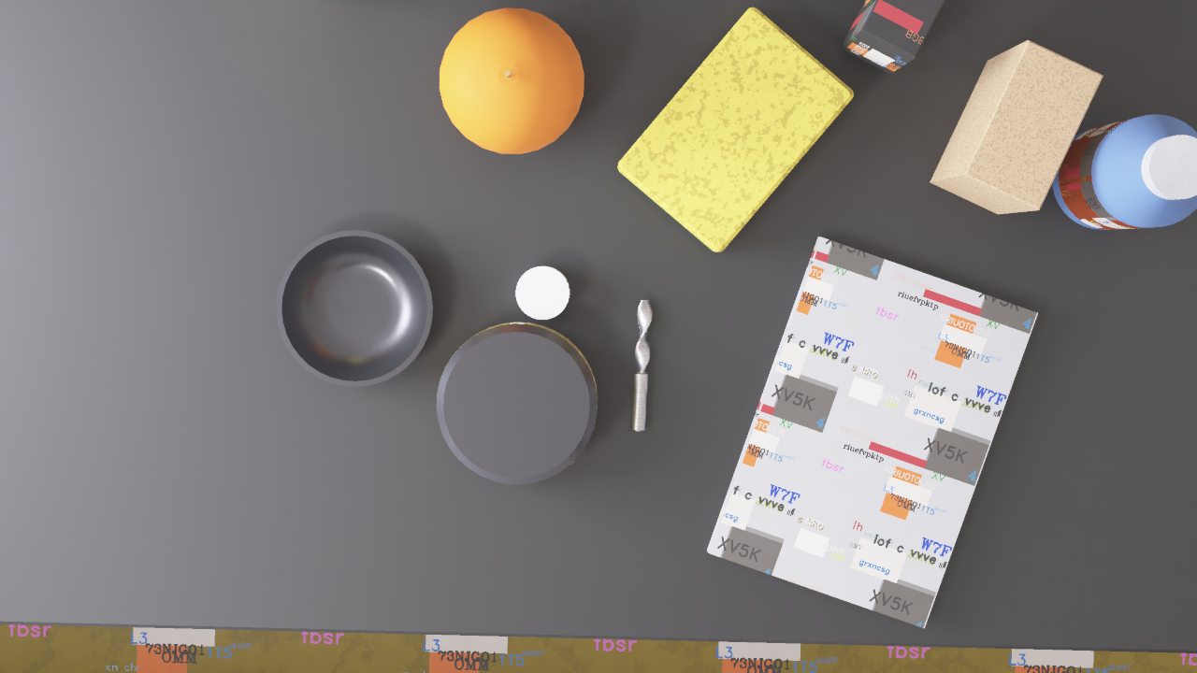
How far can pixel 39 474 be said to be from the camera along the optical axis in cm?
102.9

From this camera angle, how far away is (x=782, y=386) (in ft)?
3.33

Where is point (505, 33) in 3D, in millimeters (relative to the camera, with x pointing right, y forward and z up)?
(-47, 954, 153)

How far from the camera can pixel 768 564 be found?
1019 mm

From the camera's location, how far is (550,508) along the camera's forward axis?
1.03 metres

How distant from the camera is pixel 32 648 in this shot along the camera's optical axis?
1.97 m

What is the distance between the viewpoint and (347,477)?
102.9 cm

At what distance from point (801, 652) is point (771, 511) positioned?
0.99 meters

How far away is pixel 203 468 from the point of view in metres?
1.03

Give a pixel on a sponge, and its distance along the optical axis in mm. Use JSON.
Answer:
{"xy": [735, 130], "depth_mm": 991}

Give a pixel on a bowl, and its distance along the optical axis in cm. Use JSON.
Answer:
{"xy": [354, 308], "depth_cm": 102.1}

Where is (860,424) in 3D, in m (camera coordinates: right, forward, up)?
(0.141, 1.015, -0.047)

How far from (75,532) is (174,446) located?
7.2 centimetres

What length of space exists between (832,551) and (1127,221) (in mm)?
236

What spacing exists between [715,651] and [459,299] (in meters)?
1.03

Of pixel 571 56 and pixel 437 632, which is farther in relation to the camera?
pixel 437 632

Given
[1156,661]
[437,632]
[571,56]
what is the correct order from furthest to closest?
1. [1156,661]
2. [437,632]
3. [571,56]

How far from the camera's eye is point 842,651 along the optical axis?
6.470 feet
